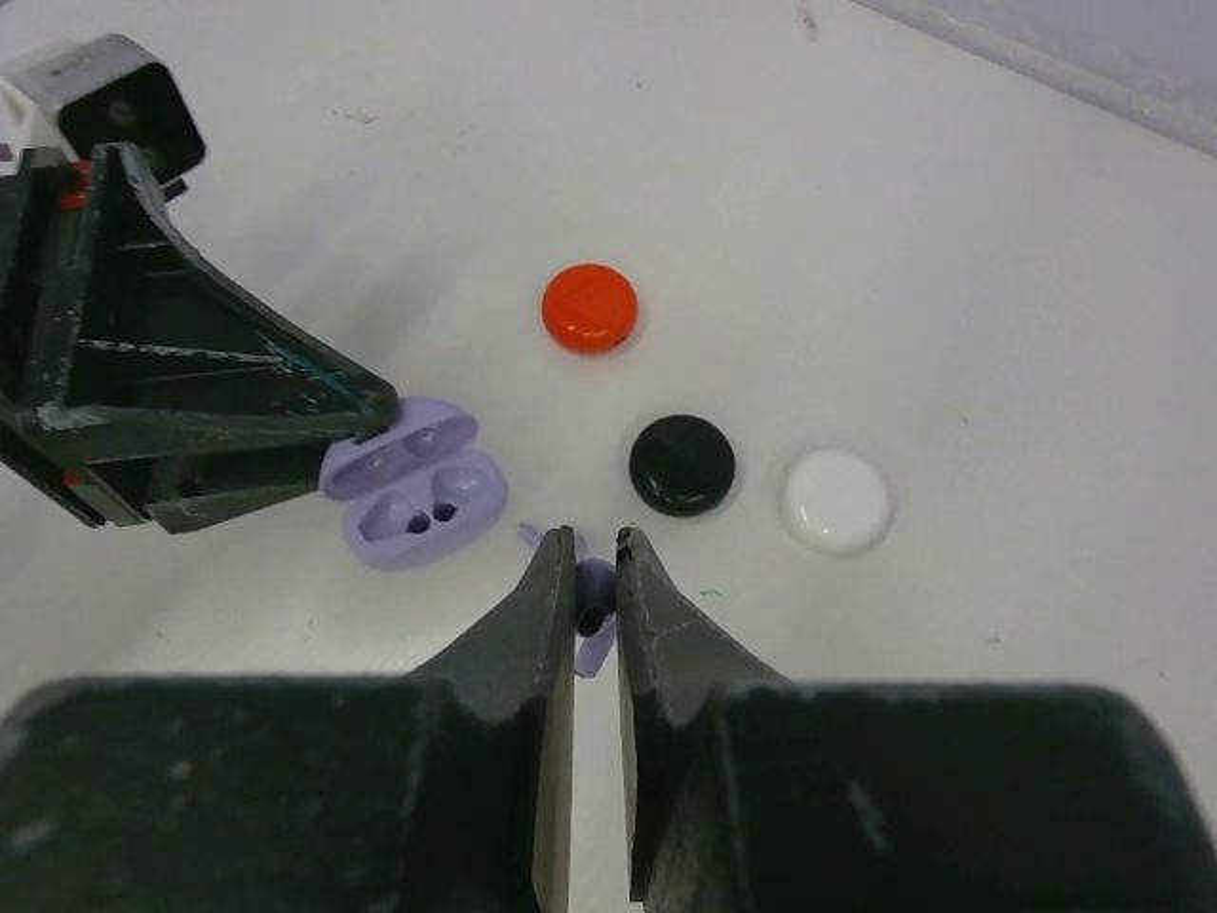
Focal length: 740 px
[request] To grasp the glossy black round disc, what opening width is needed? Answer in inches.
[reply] 1.9
